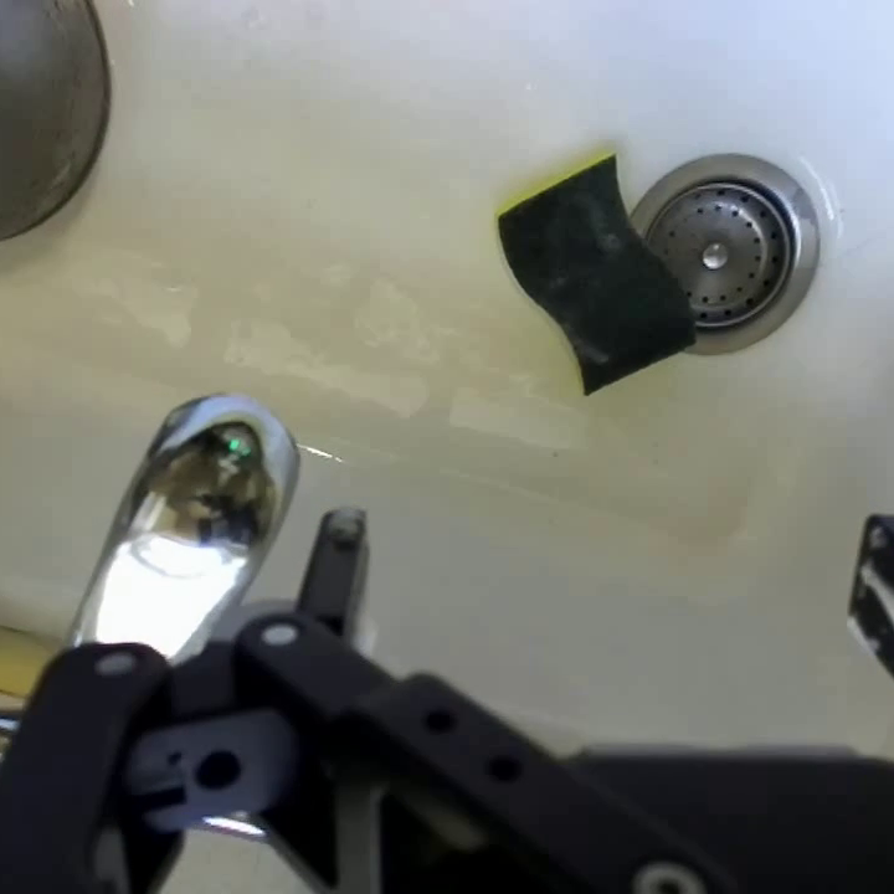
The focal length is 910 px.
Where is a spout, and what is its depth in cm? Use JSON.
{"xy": [201, 509], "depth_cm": 16.5}
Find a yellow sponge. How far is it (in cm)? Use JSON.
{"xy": [599, 281], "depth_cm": 51.9}
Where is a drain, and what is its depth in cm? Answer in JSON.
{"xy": [731, 248], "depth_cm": 51.6}
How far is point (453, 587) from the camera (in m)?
0.527
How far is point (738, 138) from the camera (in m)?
0.488
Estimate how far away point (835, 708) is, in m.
0.460
